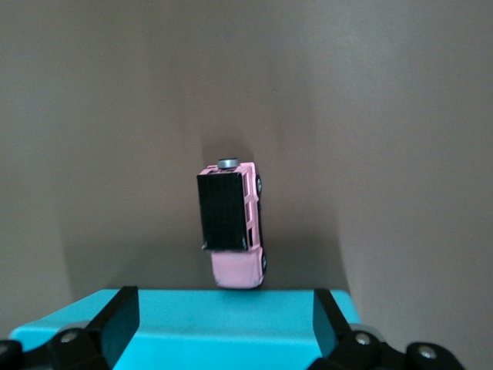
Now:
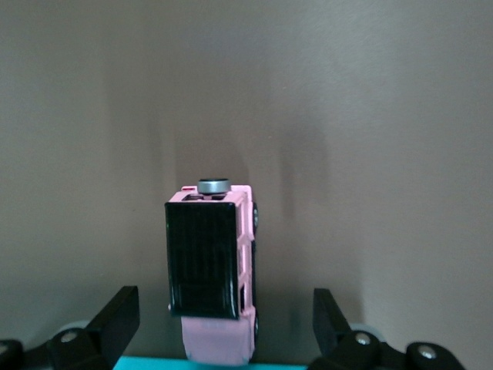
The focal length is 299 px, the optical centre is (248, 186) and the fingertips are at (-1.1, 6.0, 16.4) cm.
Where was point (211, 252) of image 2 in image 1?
[227, 206]
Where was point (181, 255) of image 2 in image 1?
[209, 209]
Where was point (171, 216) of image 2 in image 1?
[200, 183]
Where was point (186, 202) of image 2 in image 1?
[210, 174]
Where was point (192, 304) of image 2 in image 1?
[217, 240]
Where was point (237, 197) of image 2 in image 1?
[243, 169]
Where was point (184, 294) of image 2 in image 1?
[212, 234]
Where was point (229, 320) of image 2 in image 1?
[243, 253]
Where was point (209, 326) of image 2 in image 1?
[230, 259]
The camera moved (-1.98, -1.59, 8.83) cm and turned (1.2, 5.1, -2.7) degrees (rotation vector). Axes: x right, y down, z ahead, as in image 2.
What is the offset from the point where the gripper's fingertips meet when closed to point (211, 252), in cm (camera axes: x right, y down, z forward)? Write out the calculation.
In image 1: (227, 206)
Lens distortion: small
Corrected for the turn = (227, 206) rotated by (-1.2, -5.1, 2.7) degrees = (199, 211)
Parallax in y = 211 − 252 = -41 px
Pixels from centre = 211 − 186 = 25 px
Depth = (focal length × move down − pixels from centre × move ahead) / parallax = (299 × (-1.59) − 25 × 8.83) / (-41) = (-475.41 − 220.75) / (-41) = -696.16 / (-41) = 17.0 cm
Right of the camera = (x − centre x) × depth / focal length = (211 − 248) × 17.0 / 299 = -2.1 cm
Down from the camera = (y − centre y) × depth / focal length = (252 − 186) × 17.0 / 299 = 3.8 cm
Offset = (right, down, depth) − fingertips = (-2.1, 3.8, 17.0) − (-1.1, 6.0, 16.4) = (-1.0, -2.2, 0.6) cm
Between the fingers? no
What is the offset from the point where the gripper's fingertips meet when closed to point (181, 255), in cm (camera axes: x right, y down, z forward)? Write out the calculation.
In image 1: (209, 209)
Lens distortion: small
Corrected for the turn = (209, 209) rotated by (-1.2, -5.1, 2.7) degrees = (180, 213)
Parallax in y = 213 − 255 = -42 px
Pixels from centre = 213 − 186 = 27 px
Depth = (focal length × move down − pixels from centre × move ahead) / parallax = (299 × (-1.59) − 27 × 8.83) / (-42) = (-475.41 − 238.41) / (-42) = -713.82 / (-42) = 17.0 cm
Right of the camera = (x − centre x) × depth / focal length = (181 − 248) × 17.0 / 299 = -3.8 cm
Down from the camera = (y − centre y) × depth / focal length = (255 − 186) × 17.0 / 299 = 3.9 cm
Offset = (right, down, depth) − fingertips = (-3.8, 3.9, 17.0) − (-1.1, 6.0, 16.4) = (-2.7, -2.1, 0.6) cm
Between the fingers? no
